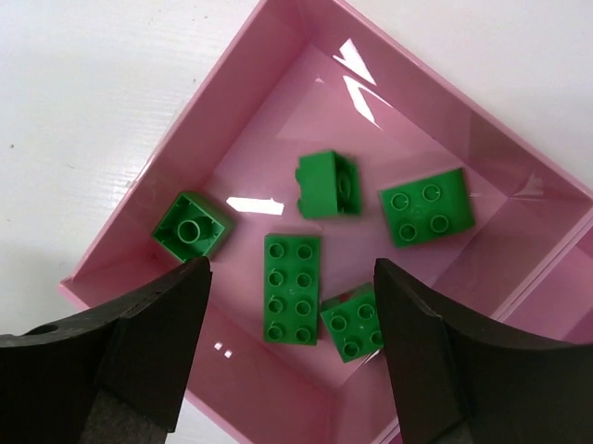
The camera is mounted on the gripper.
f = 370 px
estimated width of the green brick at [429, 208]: 0.03 m
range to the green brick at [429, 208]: 0.18 m
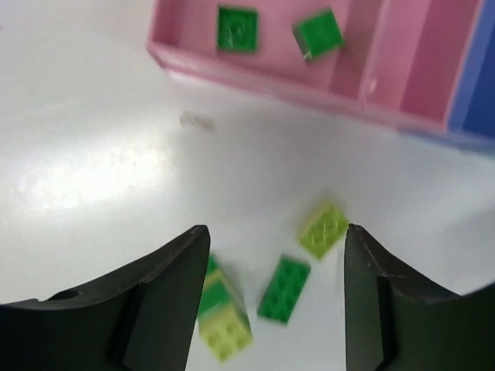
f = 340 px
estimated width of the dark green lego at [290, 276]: 0.03 m
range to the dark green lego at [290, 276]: 0.33 m
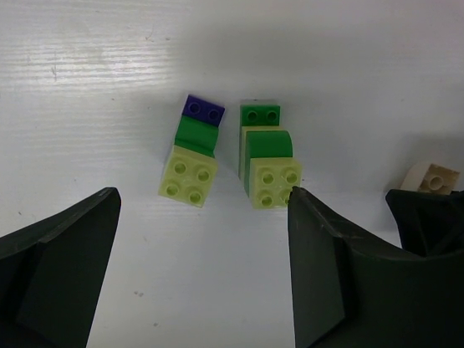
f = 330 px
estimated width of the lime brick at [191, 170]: 0.03 m
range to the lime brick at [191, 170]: 0.22 m
